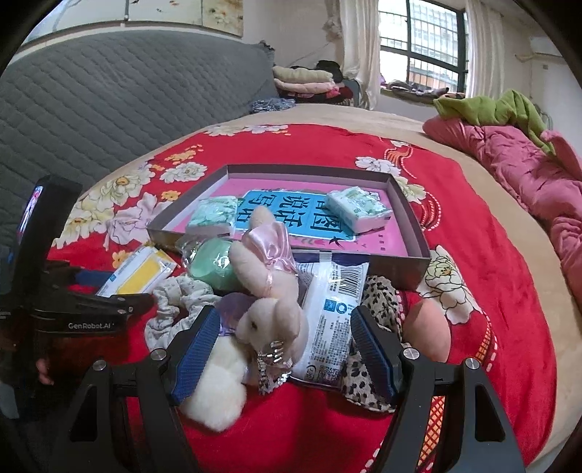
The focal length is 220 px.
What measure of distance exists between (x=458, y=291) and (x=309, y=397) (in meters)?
0.16

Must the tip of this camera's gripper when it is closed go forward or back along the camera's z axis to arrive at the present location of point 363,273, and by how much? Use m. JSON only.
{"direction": "forward", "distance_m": 0.040}

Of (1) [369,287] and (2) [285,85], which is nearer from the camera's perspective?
(1) [369,287]

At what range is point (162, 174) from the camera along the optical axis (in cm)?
41.6

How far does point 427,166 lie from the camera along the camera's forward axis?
451 mm

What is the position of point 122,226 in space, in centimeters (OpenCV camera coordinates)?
(-23.3, -3.2, 25.4)

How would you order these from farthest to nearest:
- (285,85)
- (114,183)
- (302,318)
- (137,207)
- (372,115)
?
1. (285,85)
2. (372,115)
3. (114,183)
4. (137,207)
5. (302,318)

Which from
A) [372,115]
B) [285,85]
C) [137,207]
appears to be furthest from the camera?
[285,85]

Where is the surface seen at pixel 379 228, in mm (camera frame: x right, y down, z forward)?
(115, -26, 262)

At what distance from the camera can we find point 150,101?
1.891 feet

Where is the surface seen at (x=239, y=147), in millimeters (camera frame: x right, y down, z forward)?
(-125, -268, 538)

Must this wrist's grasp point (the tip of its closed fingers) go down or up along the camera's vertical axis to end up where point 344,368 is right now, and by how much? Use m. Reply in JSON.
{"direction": "down", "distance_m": 0.040}

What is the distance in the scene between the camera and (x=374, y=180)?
0.35 metres

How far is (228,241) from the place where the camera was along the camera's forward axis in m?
0.19

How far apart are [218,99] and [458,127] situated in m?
1.17

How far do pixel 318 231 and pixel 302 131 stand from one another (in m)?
0.49

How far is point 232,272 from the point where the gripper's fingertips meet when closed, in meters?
0.06

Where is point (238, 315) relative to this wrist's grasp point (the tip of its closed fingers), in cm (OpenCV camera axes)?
(-3.4, 0.8, 1.4)

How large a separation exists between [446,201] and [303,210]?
10.59 inches

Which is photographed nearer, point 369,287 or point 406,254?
point 369,287

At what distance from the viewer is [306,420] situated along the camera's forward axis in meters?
0.12

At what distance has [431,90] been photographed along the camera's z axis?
75.22 inches

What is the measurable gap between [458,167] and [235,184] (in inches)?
22.76

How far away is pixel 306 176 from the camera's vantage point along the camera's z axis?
0.38 meters

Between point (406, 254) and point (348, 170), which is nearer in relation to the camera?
point (406, 254)

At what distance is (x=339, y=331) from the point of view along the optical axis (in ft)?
0.47

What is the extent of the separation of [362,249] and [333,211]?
0.08 m
